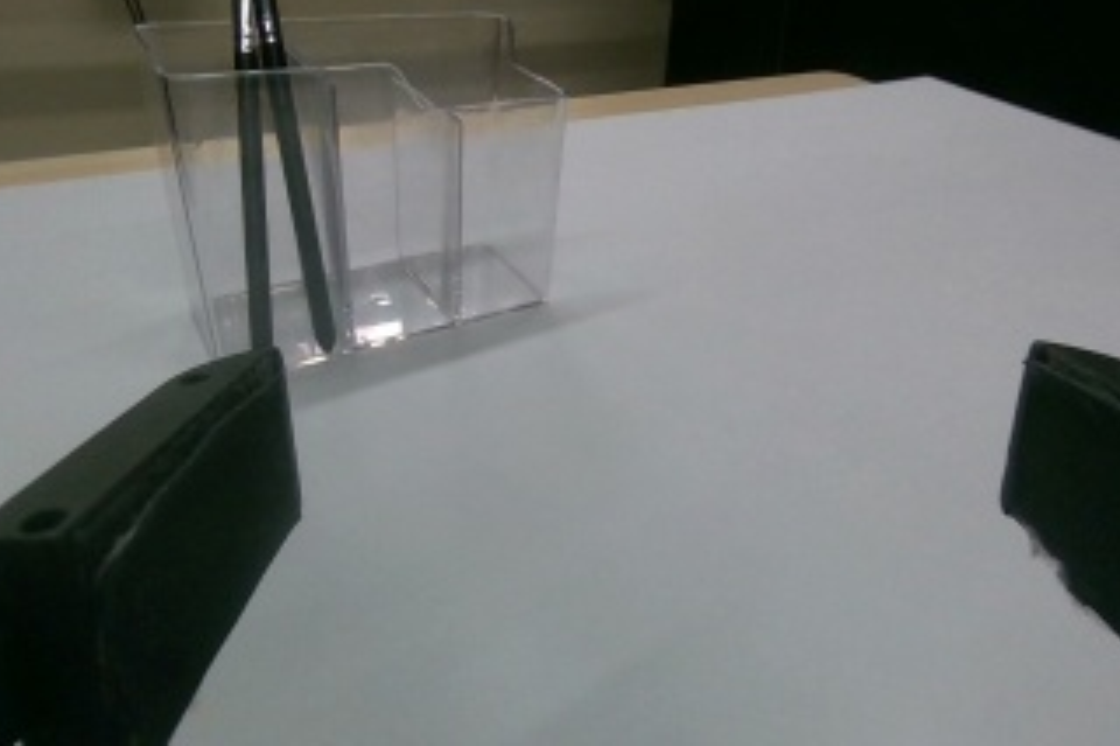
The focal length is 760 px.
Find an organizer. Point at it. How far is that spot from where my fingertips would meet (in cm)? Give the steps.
Where the fingertips would meet: at (640, 376), depth ≈ 11.4 cm
Organizer: at (428, 120), depth ≈ 23.8 cm
Ahead = object depth - fingertip depth = 23.8 - 11.4 = 12.4 cm
Right of the fingertips ≈ -5.6 cm
Down from the fingertips ≈ -7.2 cm
Distance = √(ahead² + right² + down²) = √(12.4² + (-5.6)² + (-7.2)²) = 15.4 cm
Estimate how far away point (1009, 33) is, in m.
1.085
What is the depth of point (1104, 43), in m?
0.970
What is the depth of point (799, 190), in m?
0.438
